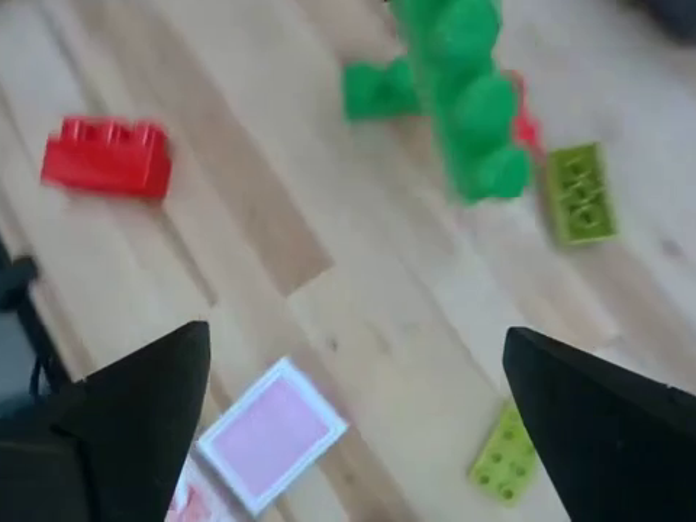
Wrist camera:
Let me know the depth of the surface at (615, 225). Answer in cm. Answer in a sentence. The camera is separated from the surface at (615, 225) by 30.6 cm.
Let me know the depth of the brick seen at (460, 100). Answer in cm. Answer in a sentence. The camera is separated from the brick seen at (460, 100) by 20.2 cm.
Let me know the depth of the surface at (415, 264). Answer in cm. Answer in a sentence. The camera is separated from the surface at (415, 264) by 34.2 cm.
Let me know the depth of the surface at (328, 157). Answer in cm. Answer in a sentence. The camera is separated from the surface at (328, 157) by 36.0 cm.
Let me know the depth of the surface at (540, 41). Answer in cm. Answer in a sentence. The camera is separated from the surface at (540, 41) by 34.8 cm.
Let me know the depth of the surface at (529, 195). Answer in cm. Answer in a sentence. The camera is separated from the surface at (529, 195) by 33.7 cm.
